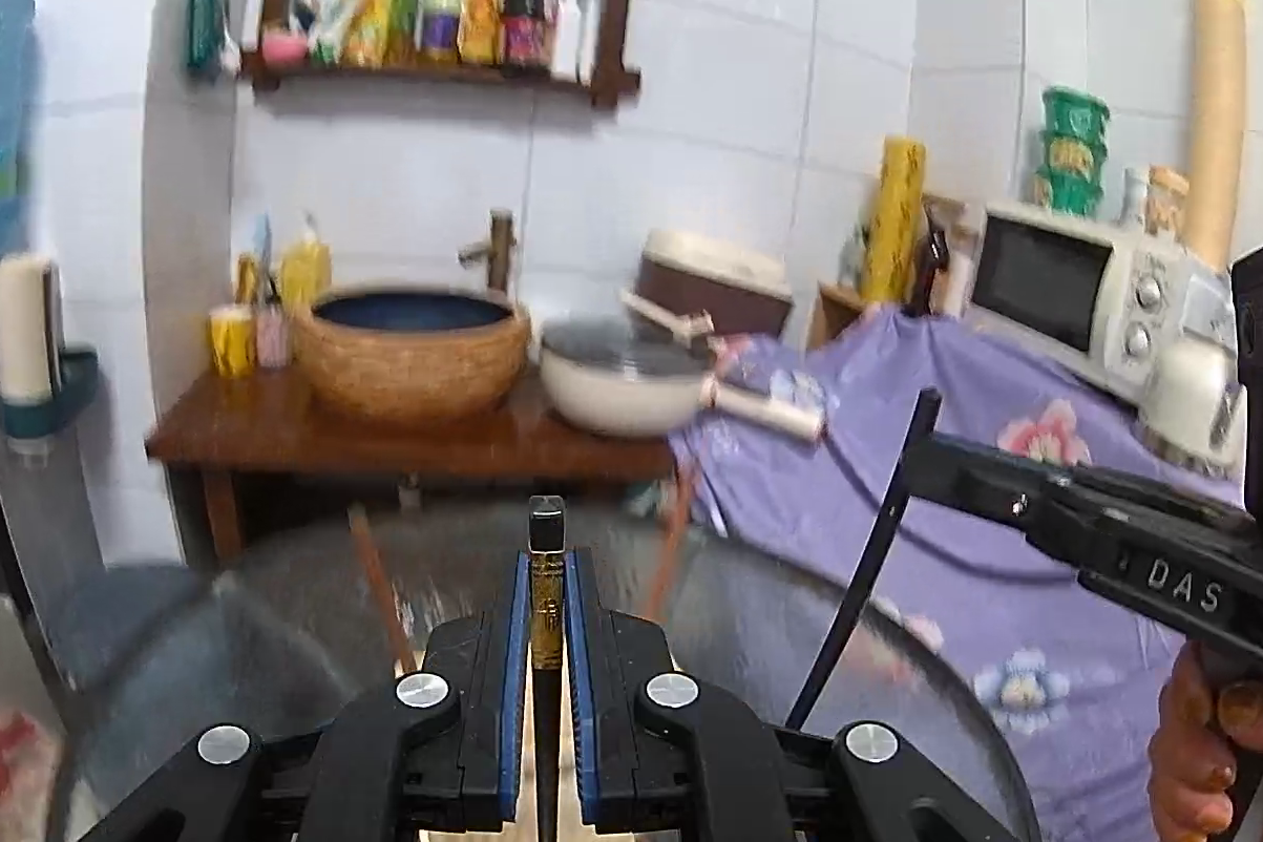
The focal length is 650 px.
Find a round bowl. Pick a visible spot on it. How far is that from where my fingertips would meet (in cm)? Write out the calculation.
Where the fingertips would meet: at (548, 567), depth ≈ 13.1 cm
Round bowl: at (390, 354), depth ≈ 86.5 cm
Ahead = object depth − fingertip depth = 86.5 − 13.1 = 73.4 cm
Right of the fingertips ≈ -21.8 cm
Down from the fingertips ≈ -9.7 cm
Total distance = √(ahead² + right² + down²) = √(73.4² + (-21.8)² + (-9.7)²) = 77.2 cm
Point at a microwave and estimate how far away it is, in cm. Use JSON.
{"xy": [1095, 297], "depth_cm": 72.9}
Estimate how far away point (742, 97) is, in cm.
122.5
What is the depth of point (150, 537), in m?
0.937
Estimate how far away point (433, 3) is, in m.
0.997
